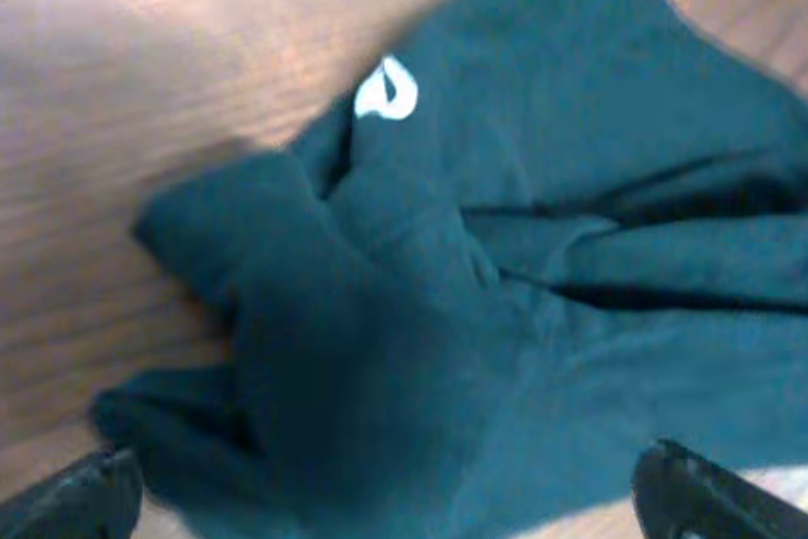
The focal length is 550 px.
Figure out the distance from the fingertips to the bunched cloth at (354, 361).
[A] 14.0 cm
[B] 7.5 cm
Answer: B
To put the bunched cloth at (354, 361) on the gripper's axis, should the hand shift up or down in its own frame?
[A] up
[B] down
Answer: B
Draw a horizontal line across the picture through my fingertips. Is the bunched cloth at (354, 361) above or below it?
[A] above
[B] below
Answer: A
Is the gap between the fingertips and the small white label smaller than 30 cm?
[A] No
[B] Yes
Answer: B
